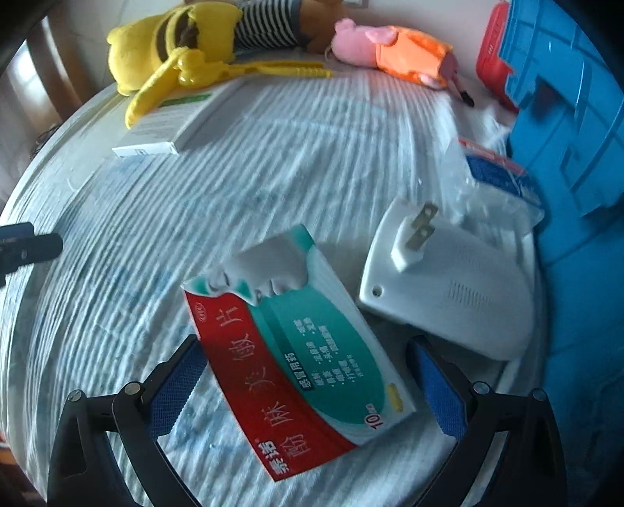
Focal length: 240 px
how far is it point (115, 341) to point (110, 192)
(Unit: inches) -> 5.8 inches.
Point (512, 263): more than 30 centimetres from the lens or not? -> Nope.
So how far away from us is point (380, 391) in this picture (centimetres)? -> 8.6 centimetres.
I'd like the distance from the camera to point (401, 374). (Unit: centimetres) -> 10.6 centimetres.
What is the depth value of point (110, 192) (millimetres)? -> 167 millimetres.
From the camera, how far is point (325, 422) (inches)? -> 3.2 inches.
